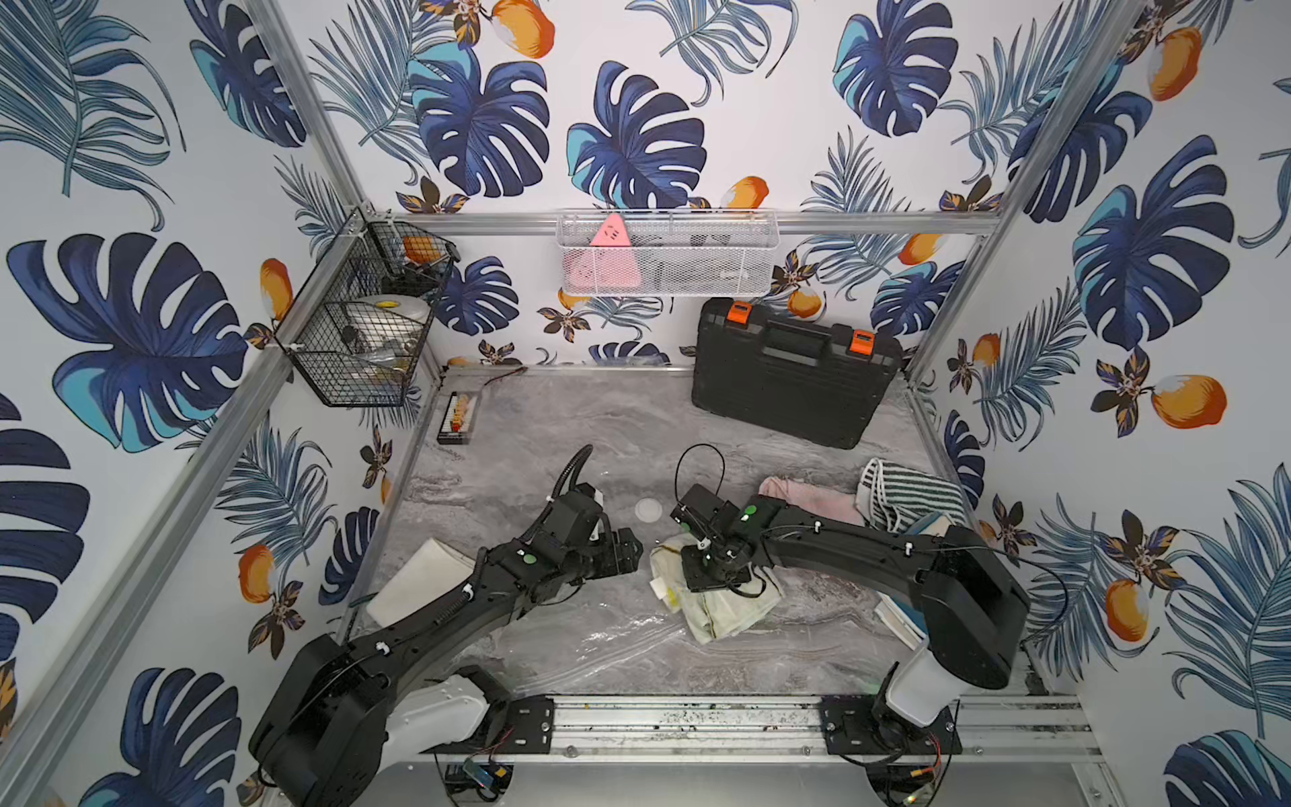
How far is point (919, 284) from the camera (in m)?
1.08
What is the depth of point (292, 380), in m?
0.78
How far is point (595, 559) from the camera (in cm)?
73.6
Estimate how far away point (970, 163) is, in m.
0.88
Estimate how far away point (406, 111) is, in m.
0.81
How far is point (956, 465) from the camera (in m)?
1.12
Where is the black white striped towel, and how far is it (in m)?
(887, 493), 0.983 m
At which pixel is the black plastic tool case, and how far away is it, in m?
(746, 365), 0.938 m
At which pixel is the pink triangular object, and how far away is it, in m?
(609, 263), 0.899 m
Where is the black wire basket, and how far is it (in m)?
(356, 332), 0.859 m
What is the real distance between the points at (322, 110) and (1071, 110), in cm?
118.4
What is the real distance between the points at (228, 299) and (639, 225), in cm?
63.0
